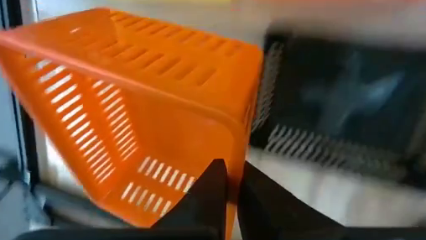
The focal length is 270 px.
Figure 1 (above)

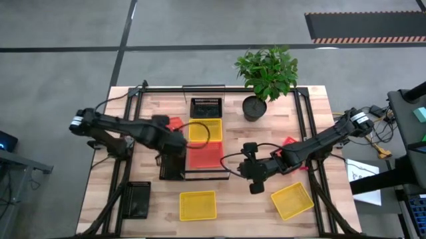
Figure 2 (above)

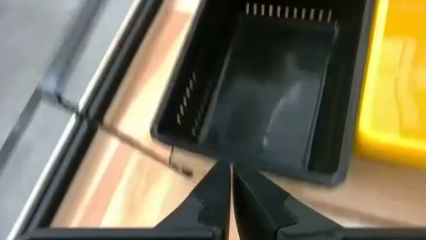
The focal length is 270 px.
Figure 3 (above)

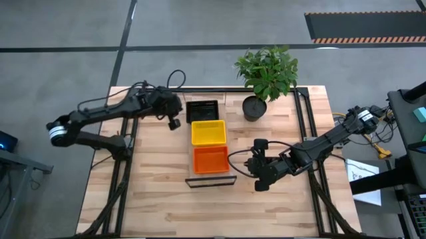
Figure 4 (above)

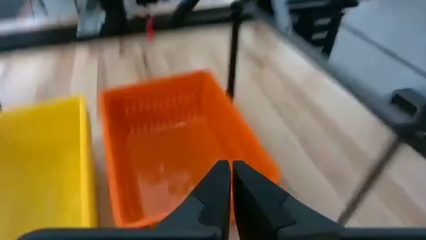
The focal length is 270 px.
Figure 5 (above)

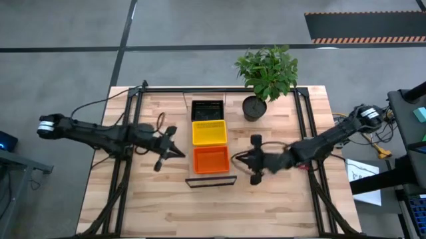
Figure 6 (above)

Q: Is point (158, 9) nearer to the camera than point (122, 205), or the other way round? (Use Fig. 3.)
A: point (122, 205)
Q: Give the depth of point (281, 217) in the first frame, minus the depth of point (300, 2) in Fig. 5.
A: -65.4cm
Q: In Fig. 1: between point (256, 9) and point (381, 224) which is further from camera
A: point (381, 224)
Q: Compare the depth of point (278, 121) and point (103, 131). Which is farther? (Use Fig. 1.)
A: point (278, 121)
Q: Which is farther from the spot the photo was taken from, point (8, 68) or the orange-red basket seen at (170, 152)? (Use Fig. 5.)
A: point (8, 68)
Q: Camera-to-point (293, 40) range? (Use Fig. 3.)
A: 25.5cm
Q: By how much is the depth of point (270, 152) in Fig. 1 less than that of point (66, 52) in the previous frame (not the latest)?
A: 23.1cm
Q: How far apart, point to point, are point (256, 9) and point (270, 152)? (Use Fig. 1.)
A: 13.9cm
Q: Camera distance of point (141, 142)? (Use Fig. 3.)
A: 28.2cm
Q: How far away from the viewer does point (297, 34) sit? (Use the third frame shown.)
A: 25.7cm
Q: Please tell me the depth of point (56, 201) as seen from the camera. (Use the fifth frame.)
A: 23.2cm
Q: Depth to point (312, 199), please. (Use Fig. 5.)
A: 29.8cm
